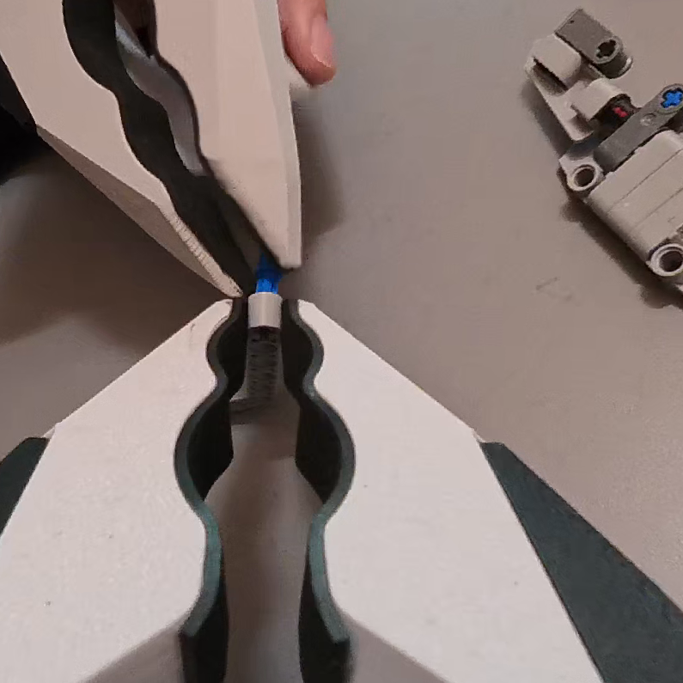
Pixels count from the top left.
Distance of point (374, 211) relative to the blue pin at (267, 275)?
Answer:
7.3 cm
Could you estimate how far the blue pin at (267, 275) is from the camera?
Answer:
14.5 cm
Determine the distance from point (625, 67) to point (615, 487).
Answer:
10.7 cm
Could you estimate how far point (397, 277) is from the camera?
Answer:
19.5 cm
